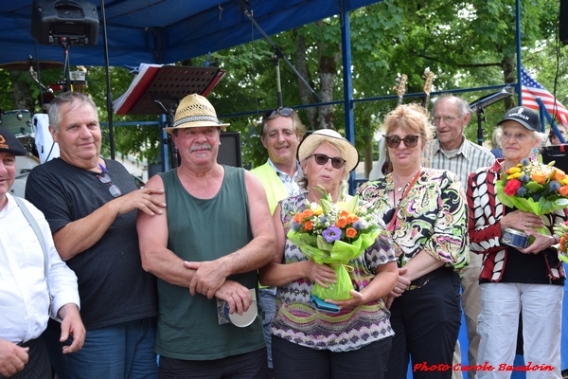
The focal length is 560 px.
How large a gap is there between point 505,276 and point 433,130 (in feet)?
3.40

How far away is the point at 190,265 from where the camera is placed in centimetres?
264

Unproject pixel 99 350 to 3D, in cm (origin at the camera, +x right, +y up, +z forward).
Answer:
(-92, -80, 278)

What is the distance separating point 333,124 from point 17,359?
37.8 ft

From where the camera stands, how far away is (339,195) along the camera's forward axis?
9.42 feet

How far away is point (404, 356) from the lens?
3.10 meters

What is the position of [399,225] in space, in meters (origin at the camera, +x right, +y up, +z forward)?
(0.65, -0.20, 3.13)

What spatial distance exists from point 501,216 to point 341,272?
59.2 inches

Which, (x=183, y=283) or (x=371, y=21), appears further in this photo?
(x=371, y=21)

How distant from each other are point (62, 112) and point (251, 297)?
1378mm

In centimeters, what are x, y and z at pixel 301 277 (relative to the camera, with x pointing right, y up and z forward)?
(8, -42, 267)

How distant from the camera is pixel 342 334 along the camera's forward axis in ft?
8.64

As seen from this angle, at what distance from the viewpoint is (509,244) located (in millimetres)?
3395

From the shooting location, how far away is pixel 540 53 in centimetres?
1978

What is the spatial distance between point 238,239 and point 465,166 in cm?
239

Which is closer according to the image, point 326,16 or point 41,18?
point 41,18

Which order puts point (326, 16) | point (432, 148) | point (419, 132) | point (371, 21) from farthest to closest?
1. point (371, 21)
2. point (326, 16)
3. point (432, 148)
4. point (419, 132)

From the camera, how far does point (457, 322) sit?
3094 millimetres

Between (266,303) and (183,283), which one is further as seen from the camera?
(266,303)

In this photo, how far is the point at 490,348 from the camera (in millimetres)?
3504

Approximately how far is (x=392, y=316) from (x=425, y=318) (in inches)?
7.2

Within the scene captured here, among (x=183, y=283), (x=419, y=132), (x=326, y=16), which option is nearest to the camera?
(x=183, y=283)

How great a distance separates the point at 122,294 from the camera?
2824 mm
